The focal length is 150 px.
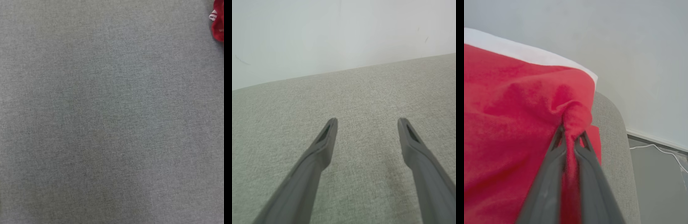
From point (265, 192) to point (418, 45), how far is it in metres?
0.513

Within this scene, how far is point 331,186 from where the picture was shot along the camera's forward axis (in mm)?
116

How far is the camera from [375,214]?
9.6cm

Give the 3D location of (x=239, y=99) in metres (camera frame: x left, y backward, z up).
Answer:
(0.180, -0.281, 0.021)

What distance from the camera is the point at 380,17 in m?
0.397

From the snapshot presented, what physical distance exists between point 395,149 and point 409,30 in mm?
428

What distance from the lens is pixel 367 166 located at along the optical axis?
121 mm

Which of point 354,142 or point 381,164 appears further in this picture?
point 354,142

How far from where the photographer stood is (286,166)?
0.458ft

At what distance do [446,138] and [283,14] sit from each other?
1.471 feet

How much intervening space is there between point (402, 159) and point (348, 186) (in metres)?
0.046

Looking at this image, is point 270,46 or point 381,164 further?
point 270,46

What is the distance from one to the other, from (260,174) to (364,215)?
3.75 inches

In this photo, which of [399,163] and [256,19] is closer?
[399,163]

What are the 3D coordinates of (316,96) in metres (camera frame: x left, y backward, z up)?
(0.041, -0.227, 0.023)

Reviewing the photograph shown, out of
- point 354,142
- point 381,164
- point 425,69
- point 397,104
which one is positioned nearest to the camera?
point 381,164

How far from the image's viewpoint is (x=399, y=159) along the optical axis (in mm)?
119

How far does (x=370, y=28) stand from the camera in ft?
1.351

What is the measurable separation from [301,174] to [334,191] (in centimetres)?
5.5

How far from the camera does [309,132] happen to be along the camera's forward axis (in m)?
0.166

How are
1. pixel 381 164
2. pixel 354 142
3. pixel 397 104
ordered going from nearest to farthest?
pixel 381 164 < pixel 354 142 < pixel 397 104

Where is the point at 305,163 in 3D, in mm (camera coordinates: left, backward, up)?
(18, -74, -24)

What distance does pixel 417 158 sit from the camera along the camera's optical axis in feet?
0.231
